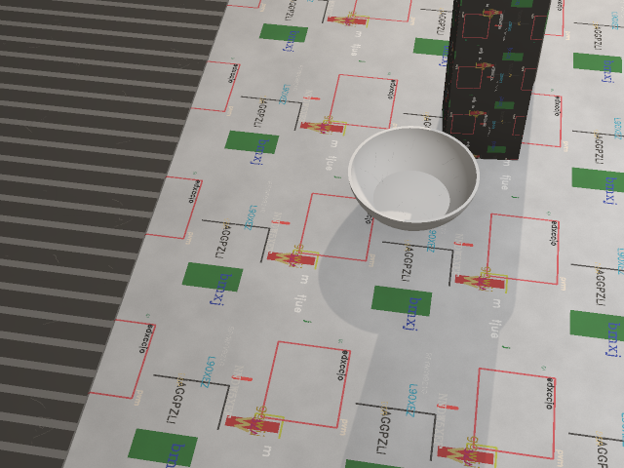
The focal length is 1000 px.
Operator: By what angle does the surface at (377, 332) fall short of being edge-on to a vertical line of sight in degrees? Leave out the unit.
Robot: 90
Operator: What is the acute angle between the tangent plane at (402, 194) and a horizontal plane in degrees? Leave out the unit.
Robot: 0
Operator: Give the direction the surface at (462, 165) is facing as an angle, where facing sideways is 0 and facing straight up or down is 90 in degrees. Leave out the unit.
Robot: 26
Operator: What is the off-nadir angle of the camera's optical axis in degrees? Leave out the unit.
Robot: 39
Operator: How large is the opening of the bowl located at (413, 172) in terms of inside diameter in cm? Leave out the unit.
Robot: 10
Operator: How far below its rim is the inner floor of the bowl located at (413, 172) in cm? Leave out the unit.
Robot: 3
